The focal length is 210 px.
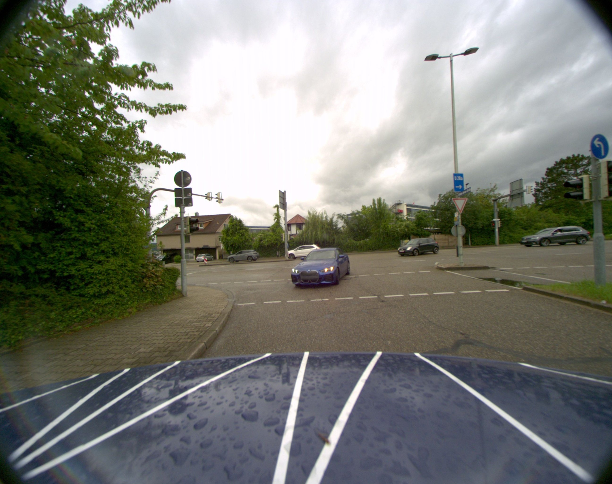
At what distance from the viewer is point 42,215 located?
3.85 meters

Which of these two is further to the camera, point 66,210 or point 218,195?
point 218,195

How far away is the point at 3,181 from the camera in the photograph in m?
3.38

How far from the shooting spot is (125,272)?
4.97m

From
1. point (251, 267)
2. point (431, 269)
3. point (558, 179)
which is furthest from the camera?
point (558, 179)

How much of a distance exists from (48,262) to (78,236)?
61cm

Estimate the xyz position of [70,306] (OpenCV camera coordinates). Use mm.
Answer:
(-4407, 1149, 3993)

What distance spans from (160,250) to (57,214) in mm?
2430

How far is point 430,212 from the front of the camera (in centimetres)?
3307

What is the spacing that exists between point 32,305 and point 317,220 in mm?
31629

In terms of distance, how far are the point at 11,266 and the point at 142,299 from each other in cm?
238

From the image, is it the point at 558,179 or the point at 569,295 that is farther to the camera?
the point at 558,179

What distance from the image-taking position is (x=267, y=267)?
18.4 metres

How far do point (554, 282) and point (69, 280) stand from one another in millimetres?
13588

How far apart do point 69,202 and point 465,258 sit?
20170mm

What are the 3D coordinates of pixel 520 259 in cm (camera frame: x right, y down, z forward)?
(1378, 94, 1391)

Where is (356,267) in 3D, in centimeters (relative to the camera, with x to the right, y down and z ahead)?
(348, 159, 1502)

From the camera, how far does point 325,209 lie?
3557 centimetres

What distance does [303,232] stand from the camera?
34.4m

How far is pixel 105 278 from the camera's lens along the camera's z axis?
4.49m

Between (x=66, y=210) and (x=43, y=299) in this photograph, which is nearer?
(x=43, y=299)

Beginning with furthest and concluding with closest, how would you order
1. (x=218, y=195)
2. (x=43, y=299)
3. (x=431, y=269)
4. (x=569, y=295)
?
(x=218, y=195) > (x=431, y=269) > (x=569, y=295) > (x=43, y=299)

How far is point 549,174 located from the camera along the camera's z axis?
39.5m
